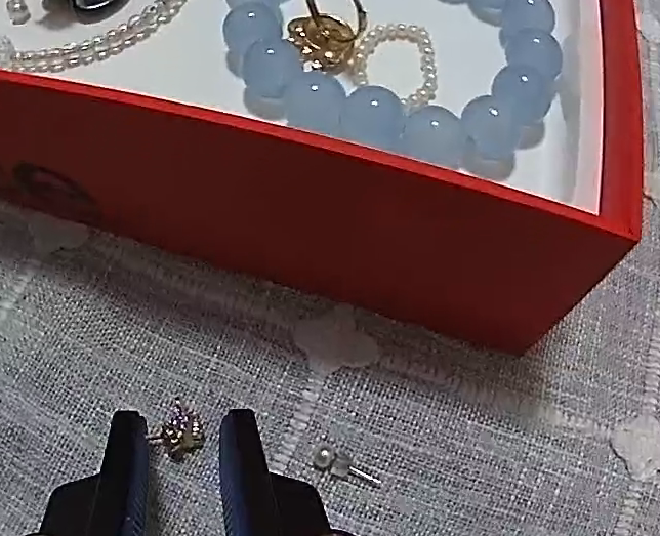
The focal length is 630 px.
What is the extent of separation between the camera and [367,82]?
4.65 inches

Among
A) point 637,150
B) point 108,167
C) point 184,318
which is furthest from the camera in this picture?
point 184,318

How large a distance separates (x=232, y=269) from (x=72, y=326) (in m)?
0.038

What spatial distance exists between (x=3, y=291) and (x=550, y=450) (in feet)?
0.421

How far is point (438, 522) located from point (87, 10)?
0.133 metres

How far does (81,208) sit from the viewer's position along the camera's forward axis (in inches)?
5.33

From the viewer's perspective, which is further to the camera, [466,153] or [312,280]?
[312,280]

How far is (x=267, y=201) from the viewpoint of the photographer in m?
0.107

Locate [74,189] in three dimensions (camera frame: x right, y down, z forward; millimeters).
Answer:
(-54, -17, 126)

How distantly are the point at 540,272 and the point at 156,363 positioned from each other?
80mm

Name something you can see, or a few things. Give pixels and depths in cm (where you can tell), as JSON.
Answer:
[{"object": "small purple-and-gold earring", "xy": [183, 431], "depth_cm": 12.4}, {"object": "gold ring", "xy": [327, 25]}, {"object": "red box", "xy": [235, 224], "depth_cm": 11.9}, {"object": "blue bead bracelet", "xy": [399, 117]}, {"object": "pearl stud", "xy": [337, 462], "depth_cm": 12.3}]

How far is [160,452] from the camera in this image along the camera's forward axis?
122mm

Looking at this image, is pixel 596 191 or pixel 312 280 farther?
pixel 312 280

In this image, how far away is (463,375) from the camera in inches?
5.17

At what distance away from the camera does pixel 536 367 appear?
0.133 metres

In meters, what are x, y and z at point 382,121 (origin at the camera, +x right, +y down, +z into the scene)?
(0.010, -0.026, 0.111)

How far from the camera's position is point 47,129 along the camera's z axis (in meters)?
0.105

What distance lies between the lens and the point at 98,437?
12.2 cm
